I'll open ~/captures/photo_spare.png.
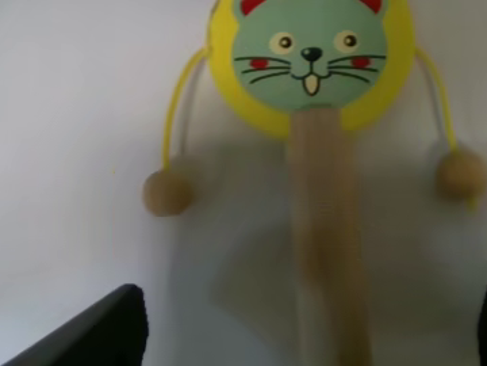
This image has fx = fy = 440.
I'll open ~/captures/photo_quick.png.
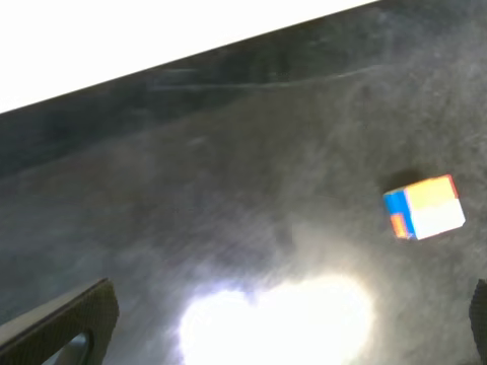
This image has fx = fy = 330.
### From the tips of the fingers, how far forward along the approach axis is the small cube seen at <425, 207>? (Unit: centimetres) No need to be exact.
About 22 centimeters

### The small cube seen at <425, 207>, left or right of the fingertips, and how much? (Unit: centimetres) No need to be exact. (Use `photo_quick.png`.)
Right 15 centimeters

